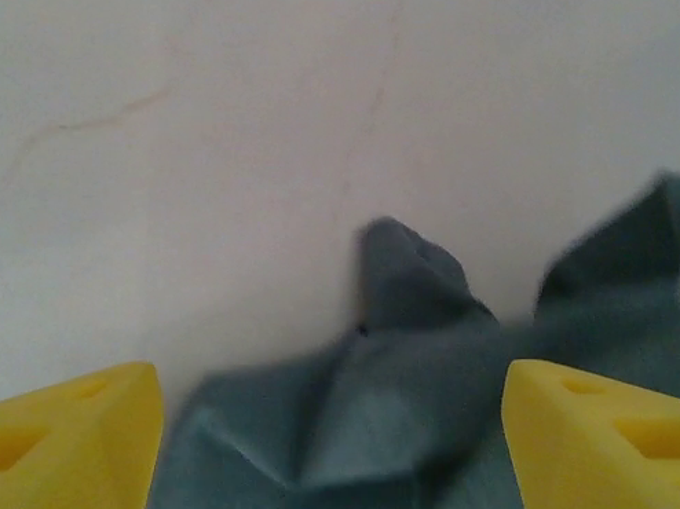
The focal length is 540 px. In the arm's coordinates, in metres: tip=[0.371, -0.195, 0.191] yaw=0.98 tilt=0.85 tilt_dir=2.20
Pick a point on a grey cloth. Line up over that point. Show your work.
Grey cloth: pixel (373, 425)
Going straight down, the gripper lands at: (203, 382)
Gap right in the image ~ 0.058 m
Gap up in the image ~ -0.015 m
Image right, in the arm's axes = (cos(yaw), sin(yaw)) = (cos(0.98), sin(0.98)) = (0.557, 0.830)
Image up, in the arm's axes = (-sin(yaw), cos(yaw)) = (-0.830, 0.557)
Move = gap right * image right + gap up * image up = 0.058 * (0.557, 0.830) + (-0.015) * (-0.830, 0.557) = (0.045, 0.040) m
Goal = tip + move = (0.371, -0.195) + (0.045, 0.040) = (0.416, -0.155) m
Length of the move = sqrt(0.045**2 + 0.040**2) = 0.060 m
Lined up to begin with (within 0.02 m)? 0.060 >= 0.02, so no
